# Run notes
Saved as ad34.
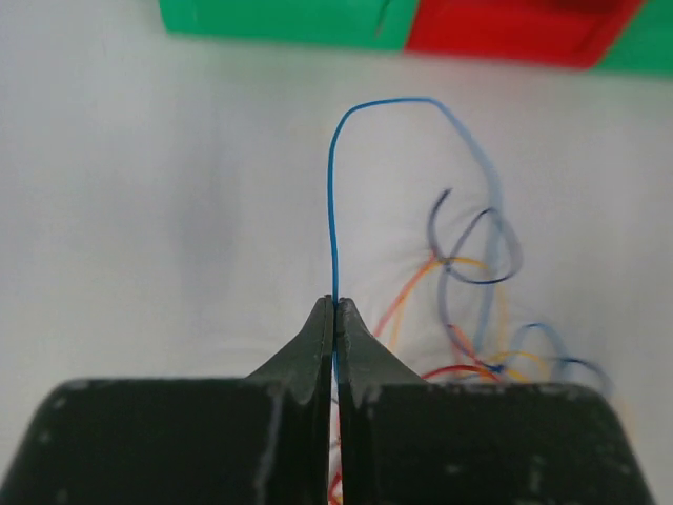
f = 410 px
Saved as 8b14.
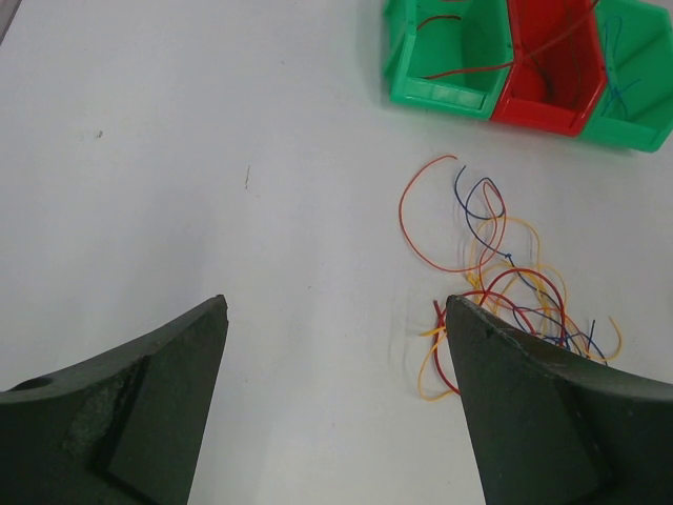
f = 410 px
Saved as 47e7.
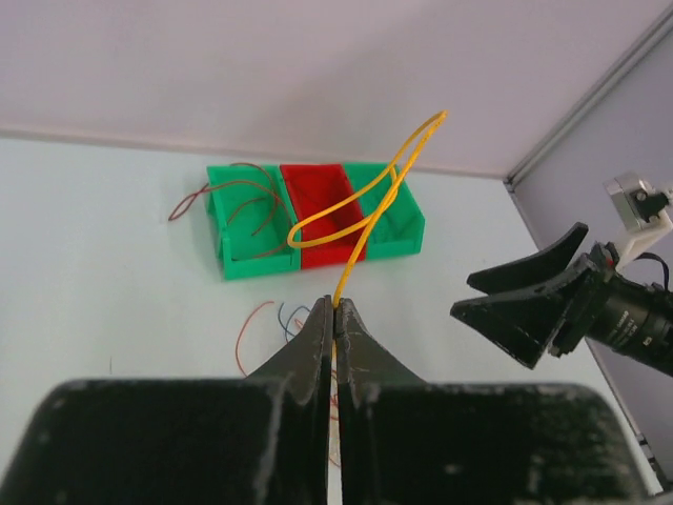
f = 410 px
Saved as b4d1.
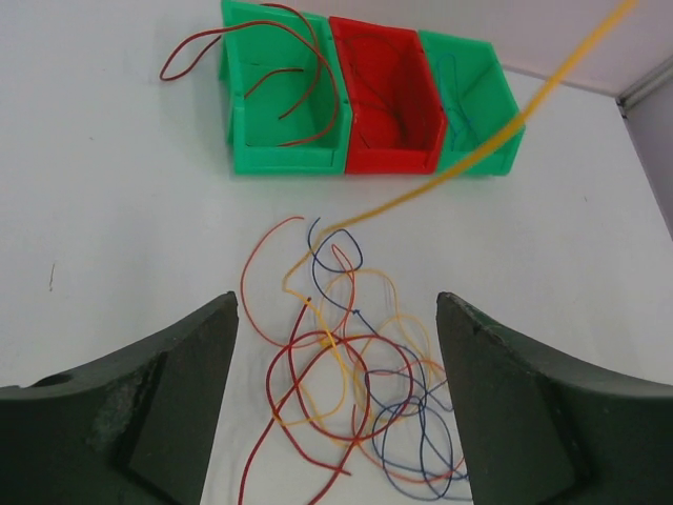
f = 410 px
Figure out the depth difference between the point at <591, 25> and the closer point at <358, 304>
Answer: 225 mm.
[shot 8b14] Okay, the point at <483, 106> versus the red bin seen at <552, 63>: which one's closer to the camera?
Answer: The point at <483, 106>.
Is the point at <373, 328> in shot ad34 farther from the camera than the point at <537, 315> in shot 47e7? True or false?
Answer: False.
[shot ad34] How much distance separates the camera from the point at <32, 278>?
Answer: 208 mm.
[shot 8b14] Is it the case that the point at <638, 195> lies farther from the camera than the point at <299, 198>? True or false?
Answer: True.
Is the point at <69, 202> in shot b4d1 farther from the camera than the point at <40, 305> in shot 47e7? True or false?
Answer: False.
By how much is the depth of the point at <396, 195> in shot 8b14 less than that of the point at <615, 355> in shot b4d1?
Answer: 93 mm.
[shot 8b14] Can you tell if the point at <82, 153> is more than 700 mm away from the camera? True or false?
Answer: False.
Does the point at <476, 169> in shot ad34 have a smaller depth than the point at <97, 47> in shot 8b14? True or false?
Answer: True.
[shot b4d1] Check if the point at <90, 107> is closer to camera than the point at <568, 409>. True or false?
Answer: False.
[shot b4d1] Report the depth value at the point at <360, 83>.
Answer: 551 mm.
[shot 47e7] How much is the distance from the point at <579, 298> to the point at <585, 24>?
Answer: 670 mm.
